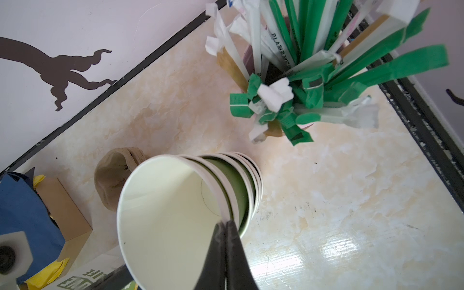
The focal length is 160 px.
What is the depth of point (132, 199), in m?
0.126
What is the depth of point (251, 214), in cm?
14.8
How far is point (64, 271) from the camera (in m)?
0.434
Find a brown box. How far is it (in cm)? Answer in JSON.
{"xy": [73, 225], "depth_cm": 40.7}
